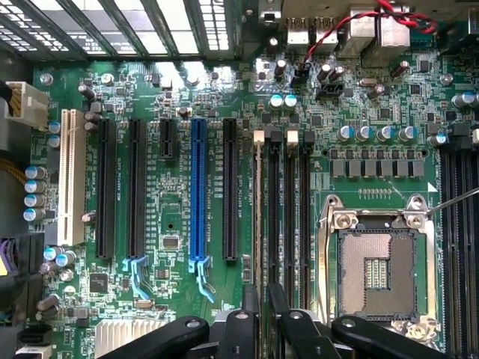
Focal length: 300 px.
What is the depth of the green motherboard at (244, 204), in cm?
19.9
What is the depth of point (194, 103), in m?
0.199
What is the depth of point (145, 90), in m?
0.200
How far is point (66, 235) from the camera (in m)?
0.182
